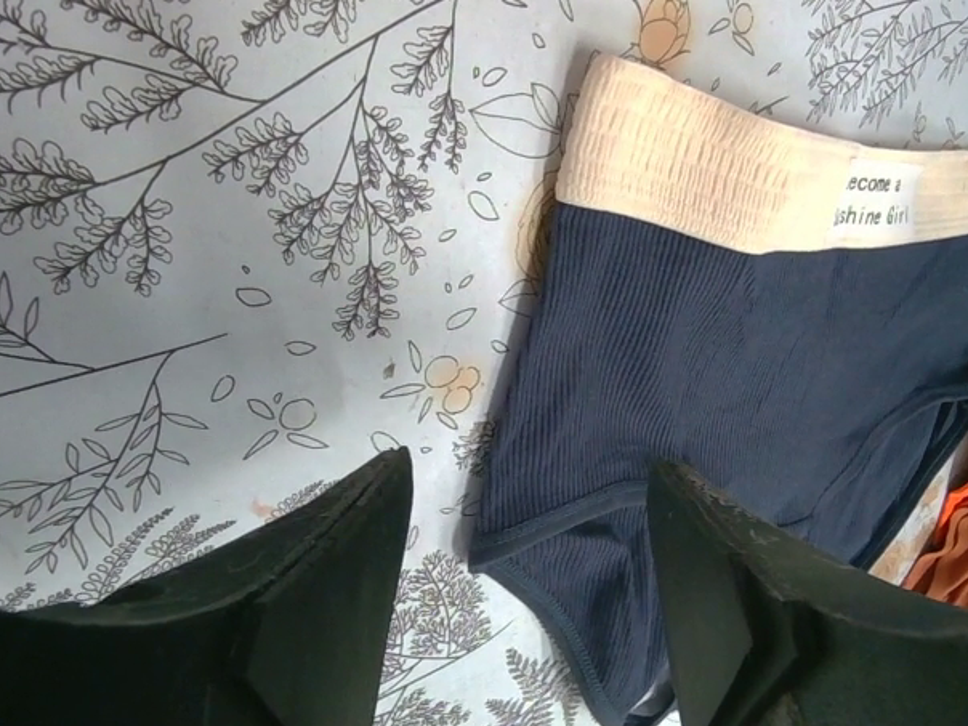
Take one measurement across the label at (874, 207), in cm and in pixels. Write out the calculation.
Real size ≈ 2.6 cm
Opposite edges: (871, 237), (880, 162)
Size in the image = √((880 - 871)² + (237 - 162)²) = 76 px
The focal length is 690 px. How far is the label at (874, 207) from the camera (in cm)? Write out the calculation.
Depth = focal length × real size / size in the image = 690 × 2.6 / 76 = 23.6 cm
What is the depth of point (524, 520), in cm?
19.9
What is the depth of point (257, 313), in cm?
14.3
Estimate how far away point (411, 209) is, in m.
0.154
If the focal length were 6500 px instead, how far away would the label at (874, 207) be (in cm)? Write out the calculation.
Depth = focal length × real size / size in the image = 6500 × 2.6 / 76 = 222.4 cm
